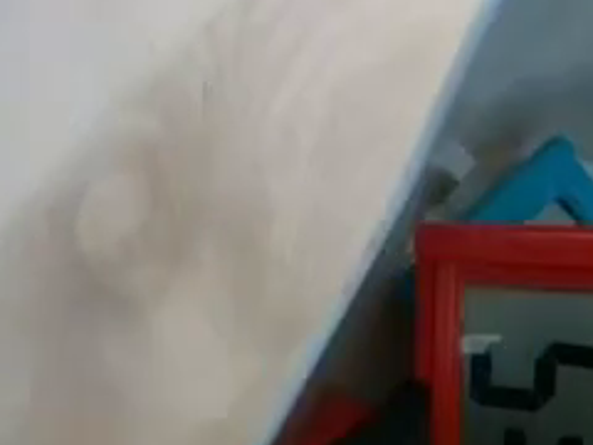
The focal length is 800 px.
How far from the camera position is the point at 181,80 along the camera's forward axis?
141 millimetres

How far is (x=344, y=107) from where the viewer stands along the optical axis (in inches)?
5.51

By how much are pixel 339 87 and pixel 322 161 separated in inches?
0.52

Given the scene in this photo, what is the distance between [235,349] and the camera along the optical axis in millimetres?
136

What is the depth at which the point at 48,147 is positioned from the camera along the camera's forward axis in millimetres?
141

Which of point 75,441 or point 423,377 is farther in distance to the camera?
point 75,441

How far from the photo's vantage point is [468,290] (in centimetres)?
9.5

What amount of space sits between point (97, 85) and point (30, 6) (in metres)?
0.016

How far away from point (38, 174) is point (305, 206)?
0.139 feet

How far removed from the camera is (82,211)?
13.9 centimetres

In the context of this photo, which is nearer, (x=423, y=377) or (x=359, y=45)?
(x=423, y=377)

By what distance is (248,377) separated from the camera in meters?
0.135

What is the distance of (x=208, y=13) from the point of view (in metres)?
0.142

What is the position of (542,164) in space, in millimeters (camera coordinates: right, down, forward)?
(40, -10, 126)

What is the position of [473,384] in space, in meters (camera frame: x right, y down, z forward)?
(0.022, 0.020, 0.095)

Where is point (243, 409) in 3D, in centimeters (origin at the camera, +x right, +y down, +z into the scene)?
(-0.8, 3.1, 13.5)

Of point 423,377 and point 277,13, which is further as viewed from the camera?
point 277,13

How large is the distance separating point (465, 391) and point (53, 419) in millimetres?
72

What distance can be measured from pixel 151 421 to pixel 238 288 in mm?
25

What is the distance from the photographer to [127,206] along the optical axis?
0.139 metres
